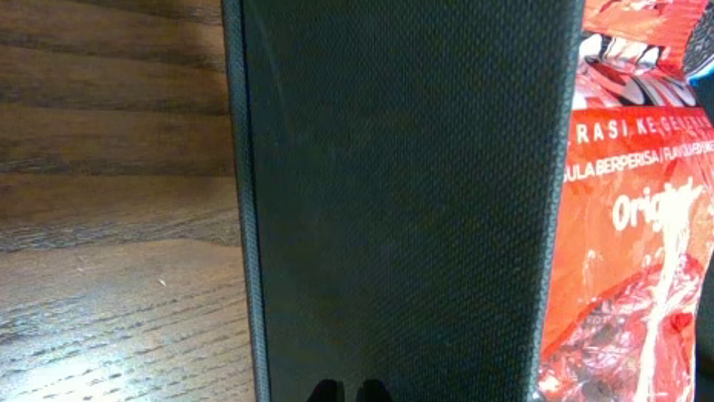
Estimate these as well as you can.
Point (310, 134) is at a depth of nine centimetres.
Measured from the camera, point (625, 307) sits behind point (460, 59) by four centimetres.
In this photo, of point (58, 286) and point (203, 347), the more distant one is point (203, 347).
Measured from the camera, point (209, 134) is eleven centimetres away.
